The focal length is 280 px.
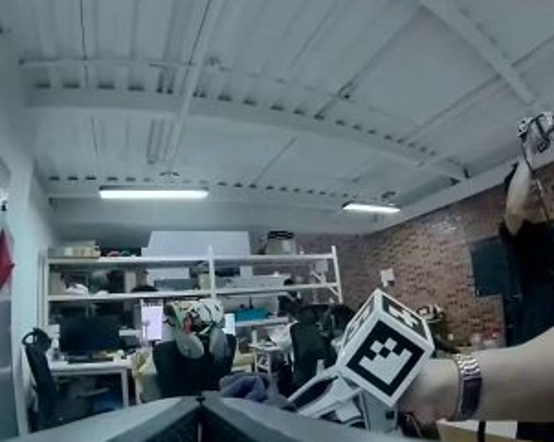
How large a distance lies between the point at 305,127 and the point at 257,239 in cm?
206.2

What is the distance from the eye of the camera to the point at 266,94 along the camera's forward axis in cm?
235.8

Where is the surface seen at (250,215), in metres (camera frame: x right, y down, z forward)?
(-0.383, -0.086, 4.108)

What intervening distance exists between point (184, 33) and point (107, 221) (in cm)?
249.1

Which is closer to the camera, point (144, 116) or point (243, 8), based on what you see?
point (243, 8)

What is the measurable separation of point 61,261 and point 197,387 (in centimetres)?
223.1

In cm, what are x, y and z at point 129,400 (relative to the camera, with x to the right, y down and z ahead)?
(-124.4, 161.0, 188.7)

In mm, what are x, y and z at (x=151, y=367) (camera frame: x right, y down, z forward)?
(-723, 887, 1388)

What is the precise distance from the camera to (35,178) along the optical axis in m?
2.270

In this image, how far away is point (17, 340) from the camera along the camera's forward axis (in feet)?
3.894

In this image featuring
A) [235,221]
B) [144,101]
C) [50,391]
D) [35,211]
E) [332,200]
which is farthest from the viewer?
[332,200]

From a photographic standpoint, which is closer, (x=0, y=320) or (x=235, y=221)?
(x=0, y=320)

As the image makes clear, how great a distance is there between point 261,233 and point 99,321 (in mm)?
2641

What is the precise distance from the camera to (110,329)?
227.4 centimetres

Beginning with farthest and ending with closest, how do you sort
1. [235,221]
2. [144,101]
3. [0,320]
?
[235,221]
[144,101]
[0,320]

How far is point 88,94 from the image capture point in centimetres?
172.4

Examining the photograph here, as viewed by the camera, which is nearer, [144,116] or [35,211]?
[144,116]

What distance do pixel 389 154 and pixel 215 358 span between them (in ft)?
9.542

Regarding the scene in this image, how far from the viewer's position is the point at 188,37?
165.6 cm

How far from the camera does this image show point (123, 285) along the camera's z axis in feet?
9.793

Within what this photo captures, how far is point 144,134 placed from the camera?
8.065 feet

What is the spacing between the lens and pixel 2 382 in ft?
1.553

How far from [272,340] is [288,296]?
1.042m
